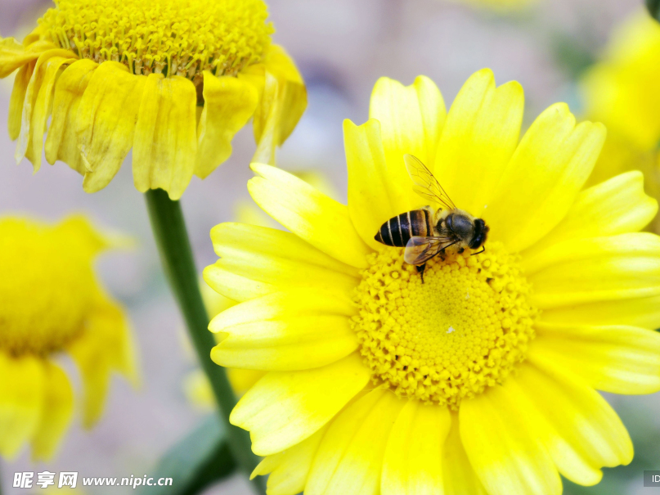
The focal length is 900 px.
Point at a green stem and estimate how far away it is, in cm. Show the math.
Pixel: (194, 310)
Opposite edges: (153, 189), (249, 473)
Span in the image = √((249 - 153)² + (473 - 189)²) = 300 px
Actual span ≈ 2.9 cm
Depth = focal length · actual span / span in the image = 900 · 2.9 / 300 = 8.7 cm
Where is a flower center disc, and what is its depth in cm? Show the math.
Pixel: (443, 322)
Opposite edges: (357, 332), (535, 312)
Span in the image = √((535 - 357)² + (332 - 312)²) = 179 px
Actual span ≈ 1.8 cm
Depth = focal length · actual span / span in the image = 900 · 1.8 / 179 = 9.1 cm
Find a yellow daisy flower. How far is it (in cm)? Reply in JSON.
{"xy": [451, 327], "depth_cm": 9.0}
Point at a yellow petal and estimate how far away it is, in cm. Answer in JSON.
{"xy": [602, 269], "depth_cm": 8.7}
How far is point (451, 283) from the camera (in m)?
0.093
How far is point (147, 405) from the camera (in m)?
0.186
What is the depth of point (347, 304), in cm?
8.9
